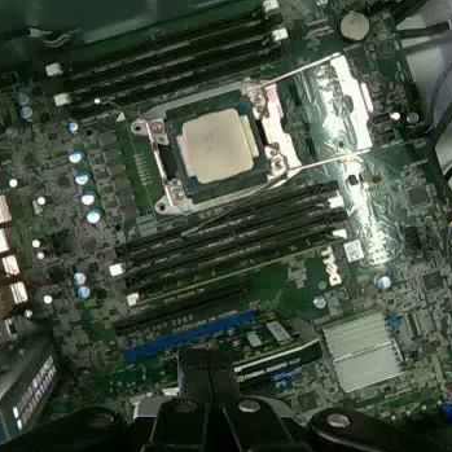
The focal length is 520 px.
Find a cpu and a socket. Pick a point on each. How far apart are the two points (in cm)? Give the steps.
Cpu: at (220, 144), depth: about 35.6 cm
Socket: at (153, 131), depth: about 35.8 cm
Offset across the image: about 4.7 cm
Depth offset = 35.8 - 35.6 = 0.2 cm
Straight-line distance = sqrt(offset across the image^2 + depth offset^2) = sqrt(4.7^2 + 0.2^2) = 4.7 cm
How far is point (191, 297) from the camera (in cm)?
35.5
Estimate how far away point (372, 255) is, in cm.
35.9
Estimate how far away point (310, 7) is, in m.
0.359
